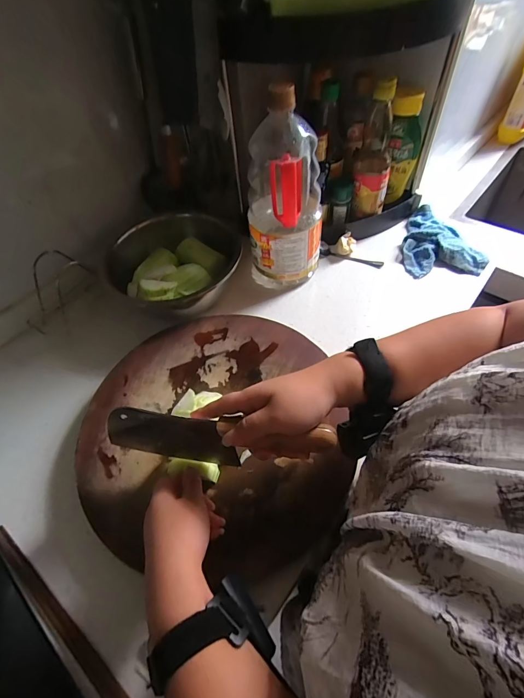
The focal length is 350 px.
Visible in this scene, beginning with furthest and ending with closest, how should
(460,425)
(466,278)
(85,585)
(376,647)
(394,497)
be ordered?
(466,278) → (85,585) → (394,497) → (460,425) → (376,647)

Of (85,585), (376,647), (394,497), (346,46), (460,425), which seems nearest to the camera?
(376,647)

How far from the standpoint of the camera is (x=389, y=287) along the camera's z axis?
606mm

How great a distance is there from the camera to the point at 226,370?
484mm

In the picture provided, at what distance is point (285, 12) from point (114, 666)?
0.744 m

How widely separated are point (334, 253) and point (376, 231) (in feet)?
0.337

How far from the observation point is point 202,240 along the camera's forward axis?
25.83 inches

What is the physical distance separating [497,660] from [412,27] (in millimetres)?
642

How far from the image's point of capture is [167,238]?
0.643 m

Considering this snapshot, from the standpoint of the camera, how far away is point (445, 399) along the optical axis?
0.808 ft

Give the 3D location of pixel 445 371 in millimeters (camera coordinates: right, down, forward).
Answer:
(162, 19, 308)

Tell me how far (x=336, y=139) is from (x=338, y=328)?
354mm

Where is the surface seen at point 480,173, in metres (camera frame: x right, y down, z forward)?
(0.535, -0.430, 0.837)

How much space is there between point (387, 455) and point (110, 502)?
30.4 cm

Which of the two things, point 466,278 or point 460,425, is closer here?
point 460,425

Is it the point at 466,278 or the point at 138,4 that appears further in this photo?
the point at 466,278

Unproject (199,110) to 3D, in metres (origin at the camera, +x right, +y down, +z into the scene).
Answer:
(-0.095, -0.362, 0.510)

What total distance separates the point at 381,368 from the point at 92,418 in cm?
36.5

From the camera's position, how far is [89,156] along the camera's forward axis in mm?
737

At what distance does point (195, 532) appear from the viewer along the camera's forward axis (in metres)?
0.306

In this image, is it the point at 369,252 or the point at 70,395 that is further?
the point at 369,252

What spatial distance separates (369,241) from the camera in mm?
674

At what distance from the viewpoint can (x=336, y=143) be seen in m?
0.623
